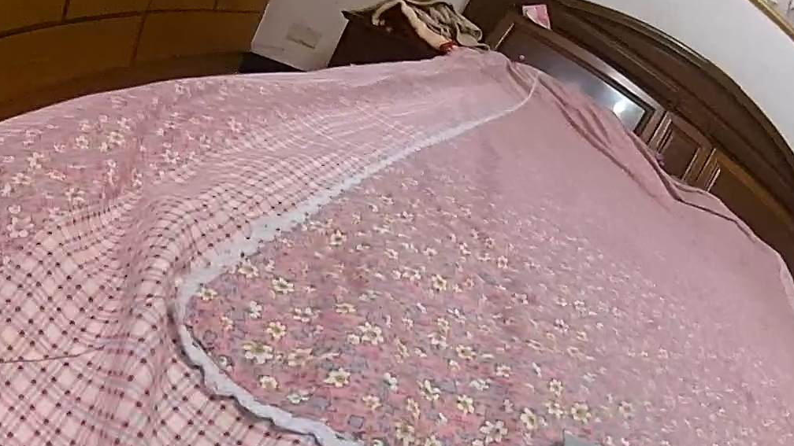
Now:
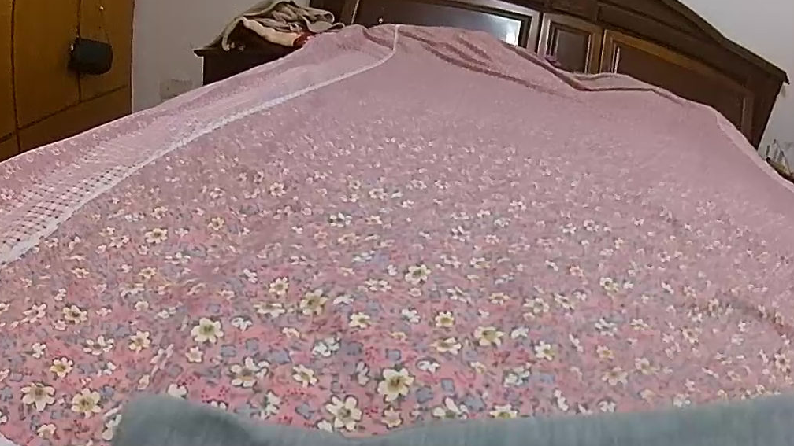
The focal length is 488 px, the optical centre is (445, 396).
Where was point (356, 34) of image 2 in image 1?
[499, 64]
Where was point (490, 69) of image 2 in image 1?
[607, 150]
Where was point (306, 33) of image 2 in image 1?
[453, 41]
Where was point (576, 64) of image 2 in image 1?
[678, 170]
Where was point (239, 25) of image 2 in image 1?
[395, 7]
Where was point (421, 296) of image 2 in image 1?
[626, 428]
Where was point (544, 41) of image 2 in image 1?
[658, 137]
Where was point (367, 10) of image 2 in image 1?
[512, 42]
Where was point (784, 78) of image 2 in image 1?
out of view
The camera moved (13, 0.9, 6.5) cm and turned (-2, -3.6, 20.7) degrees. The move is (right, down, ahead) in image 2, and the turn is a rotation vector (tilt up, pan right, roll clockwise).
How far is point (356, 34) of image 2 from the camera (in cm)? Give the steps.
Match in image 1: (499, 64)
Lens distortion: too large to triangulate
Depth: about 117.0 cm
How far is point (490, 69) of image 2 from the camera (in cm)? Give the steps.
Match in image 1: (607, 150)
Lens distortion: too large to triangulate
Depth: about 105.7 cm
